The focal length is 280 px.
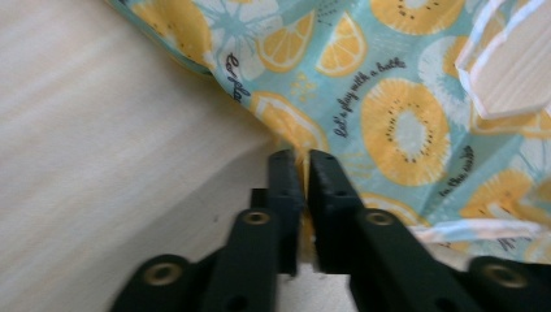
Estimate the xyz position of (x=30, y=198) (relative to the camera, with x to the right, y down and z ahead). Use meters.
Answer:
(-0.092, 0.016, 0.106)

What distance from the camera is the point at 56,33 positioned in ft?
0.395

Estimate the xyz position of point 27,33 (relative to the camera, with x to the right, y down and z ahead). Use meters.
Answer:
(-0.104, -0.052, 0.118)

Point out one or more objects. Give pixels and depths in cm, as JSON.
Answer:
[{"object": "bag", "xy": [402, 122], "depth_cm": 13.6}]

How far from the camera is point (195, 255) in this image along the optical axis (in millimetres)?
112

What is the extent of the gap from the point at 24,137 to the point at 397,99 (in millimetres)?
162

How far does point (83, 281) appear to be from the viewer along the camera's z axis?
0.340 feet

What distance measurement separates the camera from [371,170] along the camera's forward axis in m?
0.127

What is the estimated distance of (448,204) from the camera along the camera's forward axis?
0.136m

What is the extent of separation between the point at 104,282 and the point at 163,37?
94 millimetres

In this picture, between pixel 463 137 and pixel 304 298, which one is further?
pixel 463 137

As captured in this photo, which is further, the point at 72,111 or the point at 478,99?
the point at 478,99

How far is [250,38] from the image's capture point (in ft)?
0.363

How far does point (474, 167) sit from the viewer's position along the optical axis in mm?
142

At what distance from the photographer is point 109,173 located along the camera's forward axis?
0.113m

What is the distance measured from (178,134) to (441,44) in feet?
0.485

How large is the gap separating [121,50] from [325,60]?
91mm
